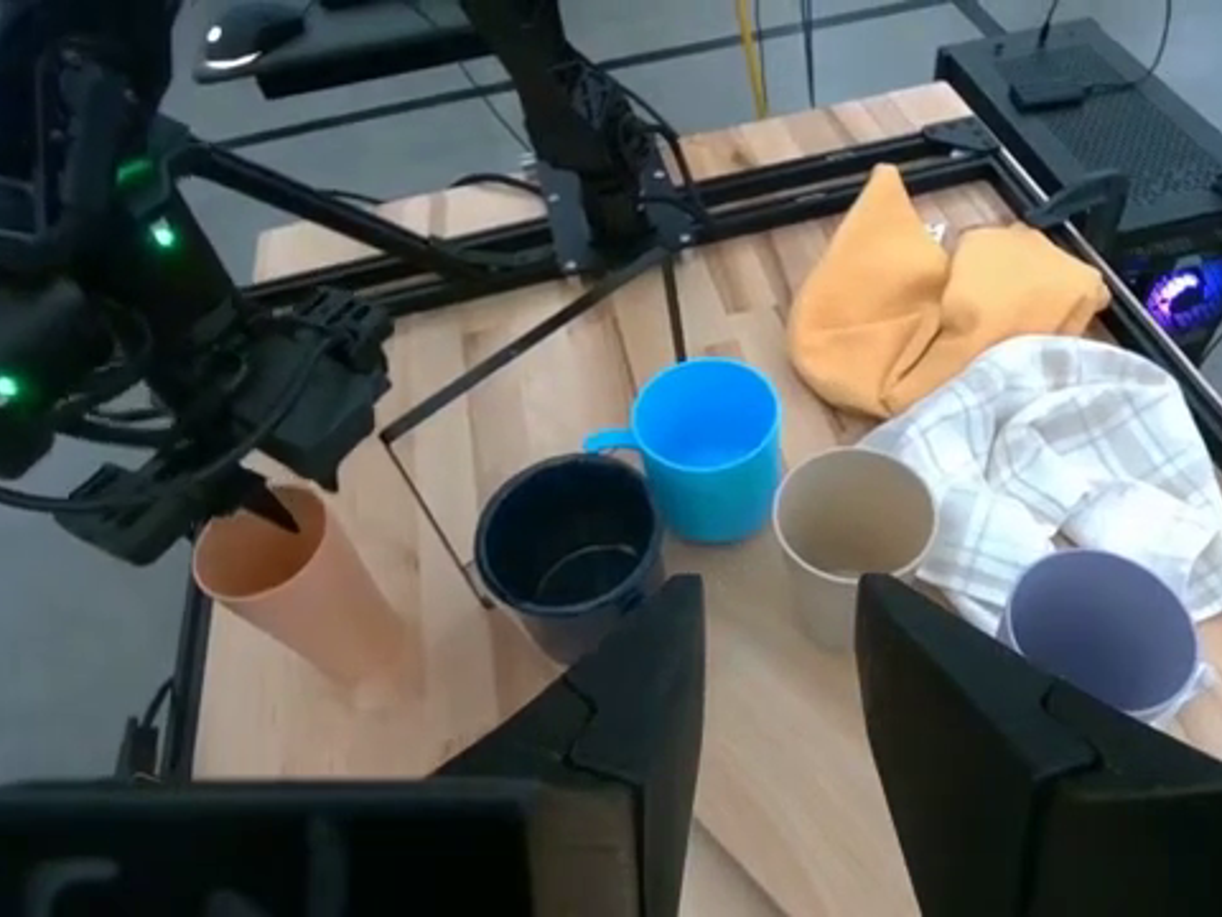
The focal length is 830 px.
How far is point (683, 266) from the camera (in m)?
0.789
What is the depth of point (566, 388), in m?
0.700
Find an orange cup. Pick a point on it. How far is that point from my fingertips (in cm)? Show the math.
Where the fingertips would meet: pixel (794, 607), depth ≈ 10.9 cm
Orange cup: pixel (288, 584), depth ≈ 44.1 cm
Ahead = object depth − fingertip depth = 44.1 − 10.9 = 33.2 cm
Right of the fingertips ≈ -23.7 cm
Down from the fingertips ≈ 4.5 cm
Distance = √(ahead² + right² + down²) = √(33.2² + (-23.7)² + 4.5²) = 41.0 cm
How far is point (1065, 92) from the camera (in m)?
1.209
